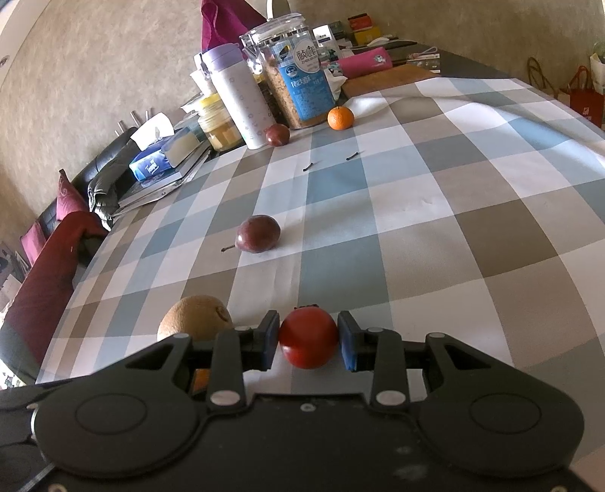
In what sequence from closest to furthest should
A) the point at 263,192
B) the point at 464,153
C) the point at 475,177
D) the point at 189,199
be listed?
the point at 475,177 → the point at 464,153 → the point at 263,192 → the point at 189,199

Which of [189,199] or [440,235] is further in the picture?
[189,199]

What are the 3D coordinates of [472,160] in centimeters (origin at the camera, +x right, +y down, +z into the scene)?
(16.2, -8.8, 23.9)

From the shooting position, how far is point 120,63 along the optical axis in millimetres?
1214

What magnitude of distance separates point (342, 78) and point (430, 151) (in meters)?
0.355

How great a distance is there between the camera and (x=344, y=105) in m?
0.439

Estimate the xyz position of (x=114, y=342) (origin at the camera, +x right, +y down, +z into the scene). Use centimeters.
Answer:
(-22.3, 10.7, 25.2)

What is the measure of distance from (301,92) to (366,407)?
44.2 cm

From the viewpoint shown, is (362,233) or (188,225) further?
(188,225)

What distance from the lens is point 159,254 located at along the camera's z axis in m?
0.341

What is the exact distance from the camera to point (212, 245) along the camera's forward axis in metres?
0.302

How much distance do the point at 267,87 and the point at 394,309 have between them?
0.411 m

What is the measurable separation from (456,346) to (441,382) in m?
0.020

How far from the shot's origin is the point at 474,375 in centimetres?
5.8

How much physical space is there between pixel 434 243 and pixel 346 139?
0.224m

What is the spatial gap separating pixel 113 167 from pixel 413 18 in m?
1.558

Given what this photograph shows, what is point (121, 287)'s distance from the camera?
1.075 feet

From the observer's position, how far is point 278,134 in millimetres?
408

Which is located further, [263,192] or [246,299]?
[263,192]

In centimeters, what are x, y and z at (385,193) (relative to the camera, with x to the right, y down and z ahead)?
(7.0, -5.1, 25.3)

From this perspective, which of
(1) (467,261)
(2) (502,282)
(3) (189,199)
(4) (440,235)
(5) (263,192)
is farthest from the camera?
(3) (189,199)

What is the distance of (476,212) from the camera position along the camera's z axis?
7.68 inches

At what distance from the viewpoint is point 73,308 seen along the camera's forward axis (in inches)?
14.16
